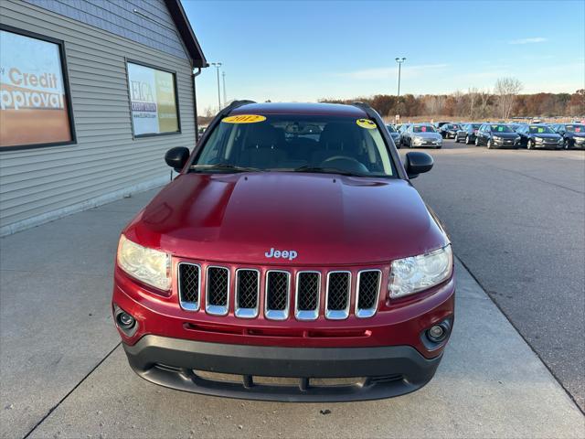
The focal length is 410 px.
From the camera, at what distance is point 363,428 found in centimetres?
225

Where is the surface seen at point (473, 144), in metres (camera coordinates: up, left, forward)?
(5.55, -13.51, 30.22)

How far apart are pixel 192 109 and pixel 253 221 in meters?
11.5

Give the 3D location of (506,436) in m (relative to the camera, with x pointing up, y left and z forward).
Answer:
(-1.17, -1.16, 2.19)

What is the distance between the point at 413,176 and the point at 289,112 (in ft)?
4.12

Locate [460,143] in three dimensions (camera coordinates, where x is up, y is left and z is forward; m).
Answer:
(6.08, -13.37, 32.34)

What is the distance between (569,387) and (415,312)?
4.87 ft

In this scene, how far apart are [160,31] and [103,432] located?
10.5 m

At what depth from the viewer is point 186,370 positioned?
199 cm

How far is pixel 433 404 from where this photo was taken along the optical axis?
244cm

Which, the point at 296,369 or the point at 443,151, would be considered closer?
the point at 296,369

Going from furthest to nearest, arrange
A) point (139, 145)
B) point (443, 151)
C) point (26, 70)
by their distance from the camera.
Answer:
point (443, 151), point (139, 145), point (26, 70)

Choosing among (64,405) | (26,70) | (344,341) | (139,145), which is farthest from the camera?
(139,145)

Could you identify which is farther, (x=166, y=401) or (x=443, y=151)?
(x=443, y=151)

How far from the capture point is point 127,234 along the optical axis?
2.24 metres

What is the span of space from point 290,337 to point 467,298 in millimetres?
2600

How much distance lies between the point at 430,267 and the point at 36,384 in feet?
8.21

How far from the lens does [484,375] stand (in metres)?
2.71

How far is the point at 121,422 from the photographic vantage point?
2260 millimetres

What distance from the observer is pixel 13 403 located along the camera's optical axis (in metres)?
2.38

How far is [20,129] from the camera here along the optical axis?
610 centimetres

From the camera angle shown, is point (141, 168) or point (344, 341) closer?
point (344, 341)

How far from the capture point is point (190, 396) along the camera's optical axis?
248cm
